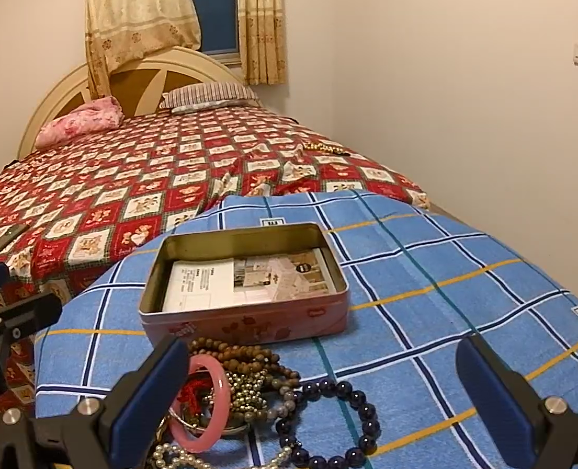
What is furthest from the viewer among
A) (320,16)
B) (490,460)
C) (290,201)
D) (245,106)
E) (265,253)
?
(320,16)

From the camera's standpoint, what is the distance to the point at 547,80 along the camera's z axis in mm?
813

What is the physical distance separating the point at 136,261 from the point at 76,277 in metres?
0.187

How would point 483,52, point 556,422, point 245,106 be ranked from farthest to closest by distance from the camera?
1. point 245,106
2. point 483,52
3. point 556,422

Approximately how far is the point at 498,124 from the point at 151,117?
2.008 m

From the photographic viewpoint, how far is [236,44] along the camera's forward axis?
2123mm

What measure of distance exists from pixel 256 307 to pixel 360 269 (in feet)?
0.536

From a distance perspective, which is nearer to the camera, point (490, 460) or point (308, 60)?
point (490, 460)

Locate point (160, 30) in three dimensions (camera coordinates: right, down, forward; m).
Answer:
(-0.939, -1.435, 1.793)

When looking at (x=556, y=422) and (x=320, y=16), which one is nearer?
(x=556, y=422)

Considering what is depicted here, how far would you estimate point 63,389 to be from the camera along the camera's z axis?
0.224 m

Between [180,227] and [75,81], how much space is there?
214.7cm

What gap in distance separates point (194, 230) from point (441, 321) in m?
0.366

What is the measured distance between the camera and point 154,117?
1864 mm

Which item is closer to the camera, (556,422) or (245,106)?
(556,422)

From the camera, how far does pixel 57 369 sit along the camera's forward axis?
24.3cm

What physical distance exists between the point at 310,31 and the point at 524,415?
2.732 meters

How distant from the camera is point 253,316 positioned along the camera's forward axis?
27.8 cm

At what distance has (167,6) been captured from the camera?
1.738m

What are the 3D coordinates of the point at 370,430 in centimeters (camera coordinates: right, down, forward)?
(5.7, 14.6, 20.1)

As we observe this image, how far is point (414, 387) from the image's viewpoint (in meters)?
0.234

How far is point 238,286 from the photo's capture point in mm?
372

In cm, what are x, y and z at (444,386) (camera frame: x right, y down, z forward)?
(13.1, 13.1, 22.8)
